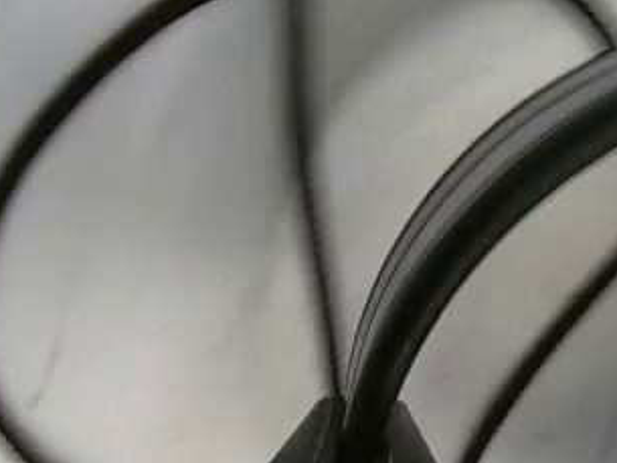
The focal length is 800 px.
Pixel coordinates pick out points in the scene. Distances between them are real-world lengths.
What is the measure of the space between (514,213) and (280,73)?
64mm

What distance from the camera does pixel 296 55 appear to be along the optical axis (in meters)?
0.15

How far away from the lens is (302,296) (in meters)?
0.18

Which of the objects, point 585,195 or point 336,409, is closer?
point 336,409

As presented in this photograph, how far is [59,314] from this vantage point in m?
0.18

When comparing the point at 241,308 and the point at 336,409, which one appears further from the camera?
the point at 241,308

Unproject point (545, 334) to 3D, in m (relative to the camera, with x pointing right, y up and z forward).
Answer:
(0.059, -0.025, 0.190)

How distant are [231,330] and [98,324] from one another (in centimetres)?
2.9

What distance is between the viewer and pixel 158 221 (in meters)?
0.17

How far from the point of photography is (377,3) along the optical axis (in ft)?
0.50

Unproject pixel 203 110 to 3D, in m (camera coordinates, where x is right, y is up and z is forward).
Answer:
(-0.020, 0.023, 0.159)

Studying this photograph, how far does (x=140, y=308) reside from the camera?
0.18 meters

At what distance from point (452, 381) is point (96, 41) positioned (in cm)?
11.1

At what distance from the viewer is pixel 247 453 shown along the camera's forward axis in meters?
0.20

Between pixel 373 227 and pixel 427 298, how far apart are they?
0.06m

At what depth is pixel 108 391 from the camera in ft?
0.61

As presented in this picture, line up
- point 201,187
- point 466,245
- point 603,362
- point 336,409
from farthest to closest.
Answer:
point 603,362 → point 201,187 → point 336,409 → point 466,245
